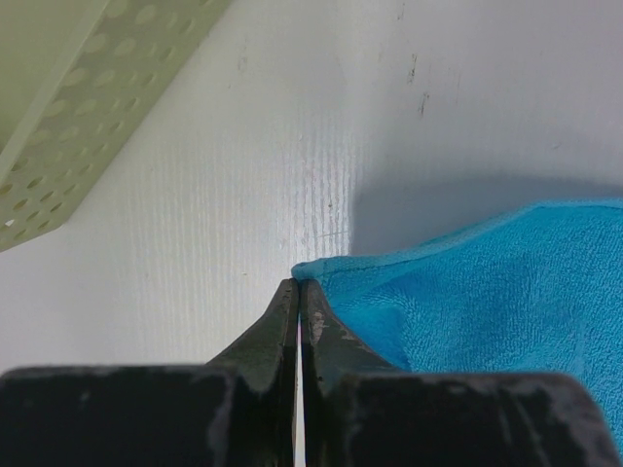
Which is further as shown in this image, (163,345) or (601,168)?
(163,345)

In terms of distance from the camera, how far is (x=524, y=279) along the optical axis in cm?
19.3

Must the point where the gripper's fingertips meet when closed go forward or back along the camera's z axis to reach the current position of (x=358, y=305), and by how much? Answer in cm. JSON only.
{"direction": "forward", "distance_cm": 4.7}

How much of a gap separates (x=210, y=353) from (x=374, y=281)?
0.397 feet

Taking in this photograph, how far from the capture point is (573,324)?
0.197 m

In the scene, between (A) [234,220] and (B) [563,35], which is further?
(A) [234,220]

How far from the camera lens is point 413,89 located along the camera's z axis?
19.0 centimetres

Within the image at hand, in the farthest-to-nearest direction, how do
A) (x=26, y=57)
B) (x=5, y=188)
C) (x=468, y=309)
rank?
(x=26, y=57) → (x=468, y=309) → (x=5, y=188)

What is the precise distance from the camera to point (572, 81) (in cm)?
17.5

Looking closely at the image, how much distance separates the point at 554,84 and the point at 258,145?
5.32 inches

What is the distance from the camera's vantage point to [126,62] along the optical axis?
16.4 centimetres

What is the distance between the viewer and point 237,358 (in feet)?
0.262

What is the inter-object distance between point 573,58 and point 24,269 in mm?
326

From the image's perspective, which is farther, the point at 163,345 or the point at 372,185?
the point at 163,345

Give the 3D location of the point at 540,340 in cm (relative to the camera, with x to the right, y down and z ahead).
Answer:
(10.9, 5.1, 20.0)

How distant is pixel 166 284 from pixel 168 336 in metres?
0.035

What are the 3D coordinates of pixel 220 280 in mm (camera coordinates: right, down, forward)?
(-52, 27, 239)

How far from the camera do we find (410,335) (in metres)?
0.203

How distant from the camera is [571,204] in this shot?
0.185 m

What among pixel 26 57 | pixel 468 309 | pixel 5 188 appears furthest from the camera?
pixel 26 57

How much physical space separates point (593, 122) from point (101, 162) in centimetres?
23.5

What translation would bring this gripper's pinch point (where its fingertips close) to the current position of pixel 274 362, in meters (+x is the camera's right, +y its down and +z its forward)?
(-0.003, 0.005, -0.072)

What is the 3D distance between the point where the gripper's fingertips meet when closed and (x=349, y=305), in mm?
52

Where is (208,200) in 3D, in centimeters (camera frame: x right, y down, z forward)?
(-5.6, -1.8, 22.7)

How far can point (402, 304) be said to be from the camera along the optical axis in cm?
20.0

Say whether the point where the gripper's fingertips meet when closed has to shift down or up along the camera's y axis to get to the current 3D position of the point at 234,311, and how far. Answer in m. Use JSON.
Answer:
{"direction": "down", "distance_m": 0.026}

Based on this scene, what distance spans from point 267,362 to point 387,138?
0.146m
